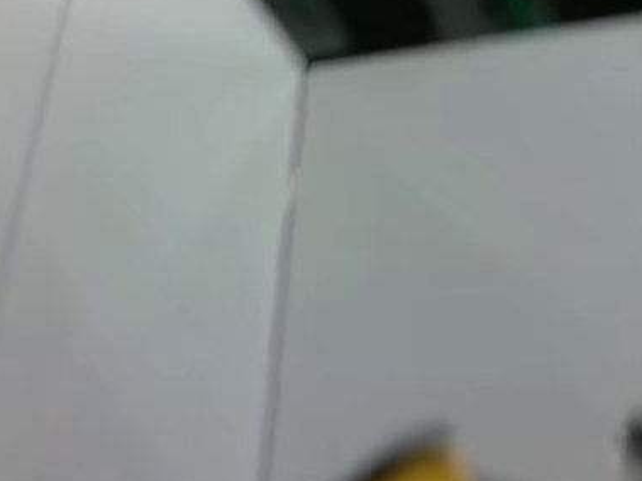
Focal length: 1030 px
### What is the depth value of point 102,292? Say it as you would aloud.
Thirty-one inches.

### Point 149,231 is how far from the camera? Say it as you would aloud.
Thirty-four inches.

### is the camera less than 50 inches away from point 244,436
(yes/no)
Yes.

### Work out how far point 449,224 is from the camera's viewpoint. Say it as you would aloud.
Forty-three inches.

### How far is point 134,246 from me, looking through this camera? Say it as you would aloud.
Thirty-three inches.

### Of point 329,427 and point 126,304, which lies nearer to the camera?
Point 126,304.

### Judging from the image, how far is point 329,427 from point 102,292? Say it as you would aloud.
Thirteen inches.

